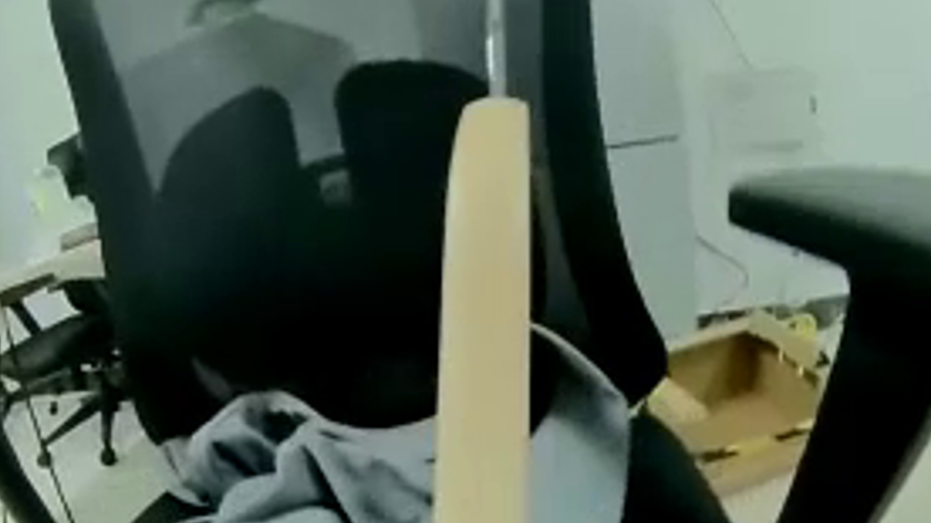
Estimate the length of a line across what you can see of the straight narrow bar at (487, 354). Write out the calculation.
True span: about 1.6 cm
Edge pixels: (441, 353), (532, 356)
Span in the image = sqrt((532 - 441)^2 + (356 - 353)^2) = 91 px
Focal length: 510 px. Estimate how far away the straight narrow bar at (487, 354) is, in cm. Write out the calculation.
Distance from the camera = focal length * true span / span in the image = 510 * 1.6 / 91 = 9.0 cm
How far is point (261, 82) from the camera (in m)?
0.373
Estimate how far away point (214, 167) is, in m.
0.380
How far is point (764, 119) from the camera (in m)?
1.215
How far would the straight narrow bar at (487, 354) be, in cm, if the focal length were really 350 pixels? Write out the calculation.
Distance from the camera = focal length * true span / span in the image = 350 * 1.6 / 91 = 6.2 cm
